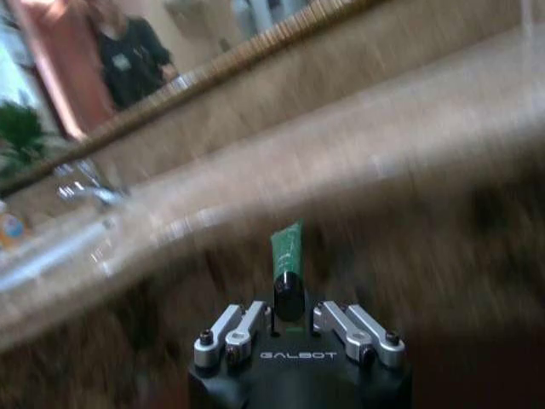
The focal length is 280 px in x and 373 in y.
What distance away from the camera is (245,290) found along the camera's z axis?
47.0 centimetres

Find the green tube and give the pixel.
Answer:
[287,250]
